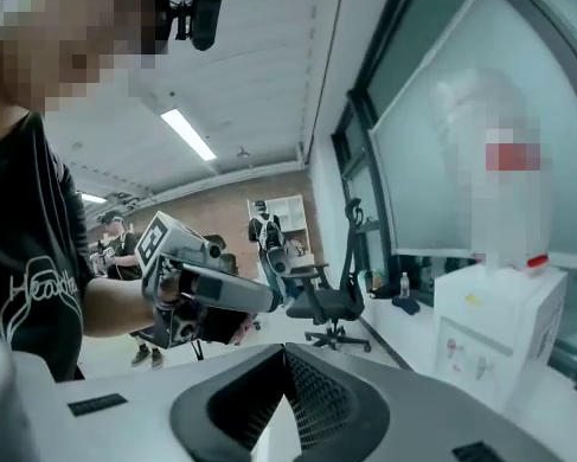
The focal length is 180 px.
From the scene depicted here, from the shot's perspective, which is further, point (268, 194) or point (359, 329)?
point (268, 194)

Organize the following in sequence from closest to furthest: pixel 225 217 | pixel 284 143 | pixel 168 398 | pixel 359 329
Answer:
pixel 168 398, pixel 359 329, pixel 284 143, pixel 225 217

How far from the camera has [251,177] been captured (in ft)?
12.262

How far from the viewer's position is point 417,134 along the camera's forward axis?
1.107m

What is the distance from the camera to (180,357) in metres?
1.525

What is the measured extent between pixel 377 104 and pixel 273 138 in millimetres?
1935

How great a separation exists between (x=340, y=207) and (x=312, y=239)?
43.88 inches

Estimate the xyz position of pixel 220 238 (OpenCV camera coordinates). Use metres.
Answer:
(-0.704, 0.071, 1.806)

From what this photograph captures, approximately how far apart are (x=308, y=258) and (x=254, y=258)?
118.7 cm

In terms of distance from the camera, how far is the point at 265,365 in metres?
0.077

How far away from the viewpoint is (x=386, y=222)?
1725 mm

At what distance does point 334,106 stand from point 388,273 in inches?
85.28

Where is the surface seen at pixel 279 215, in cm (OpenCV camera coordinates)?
(-19.0, -32.6, 363.1)

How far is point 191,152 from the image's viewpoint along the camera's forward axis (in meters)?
2.784

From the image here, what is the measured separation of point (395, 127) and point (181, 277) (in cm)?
183.7

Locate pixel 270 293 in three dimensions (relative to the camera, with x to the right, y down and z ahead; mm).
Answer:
(-16, 55, 153)

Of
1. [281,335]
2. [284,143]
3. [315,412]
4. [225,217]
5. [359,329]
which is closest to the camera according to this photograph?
[315,412]

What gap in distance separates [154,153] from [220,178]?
1.401m

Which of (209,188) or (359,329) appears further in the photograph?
(209,188)

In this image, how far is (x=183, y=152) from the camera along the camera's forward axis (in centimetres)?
271.9

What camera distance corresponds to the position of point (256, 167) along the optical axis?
3638 millimetres

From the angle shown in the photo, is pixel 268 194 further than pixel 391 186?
Yes

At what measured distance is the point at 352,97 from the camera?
1813 millimetres
